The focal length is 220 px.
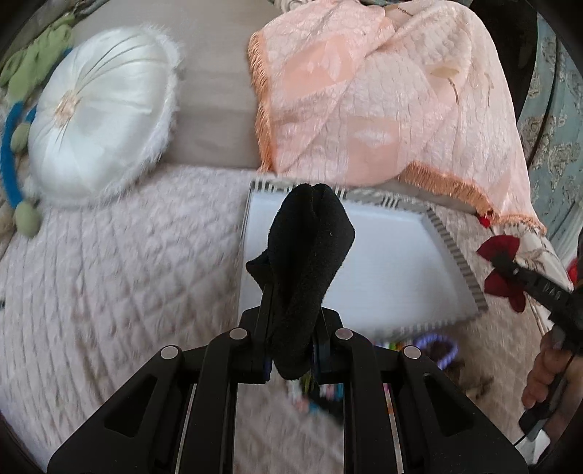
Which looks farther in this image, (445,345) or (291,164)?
(291,164)

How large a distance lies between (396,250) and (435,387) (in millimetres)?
287

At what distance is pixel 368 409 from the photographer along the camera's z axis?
0.143 ft

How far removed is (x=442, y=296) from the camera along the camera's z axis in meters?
0.258

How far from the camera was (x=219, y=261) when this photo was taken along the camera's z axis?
10.00 inches

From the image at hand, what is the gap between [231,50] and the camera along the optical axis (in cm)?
30.1

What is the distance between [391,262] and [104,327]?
36.1 centimetres

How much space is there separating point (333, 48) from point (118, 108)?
0.367m

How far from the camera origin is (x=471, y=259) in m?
0.331

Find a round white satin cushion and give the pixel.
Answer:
(98, 113)

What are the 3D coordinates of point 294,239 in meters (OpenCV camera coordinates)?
(0.003, 0.000, 0.101)

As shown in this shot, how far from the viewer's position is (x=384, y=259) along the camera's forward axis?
290 mm

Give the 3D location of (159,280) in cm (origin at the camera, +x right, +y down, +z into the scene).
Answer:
(-14.6, 4.6, 22.1)

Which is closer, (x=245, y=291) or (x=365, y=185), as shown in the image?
(x=245, y=291)

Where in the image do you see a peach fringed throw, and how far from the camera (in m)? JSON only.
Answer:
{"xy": [383, 102], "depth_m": 0.334}

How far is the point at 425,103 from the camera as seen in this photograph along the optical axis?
319 millimetres

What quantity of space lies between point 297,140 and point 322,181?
0.090 meters

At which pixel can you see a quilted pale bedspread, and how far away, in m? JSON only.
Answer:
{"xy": [120, 263], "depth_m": 0.222}

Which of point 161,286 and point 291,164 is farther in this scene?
point 291,164

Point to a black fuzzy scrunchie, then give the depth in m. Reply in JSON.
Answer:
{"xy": [308, 255], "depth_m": 0.094}

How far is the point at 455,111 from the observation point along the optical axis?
1.042 feet
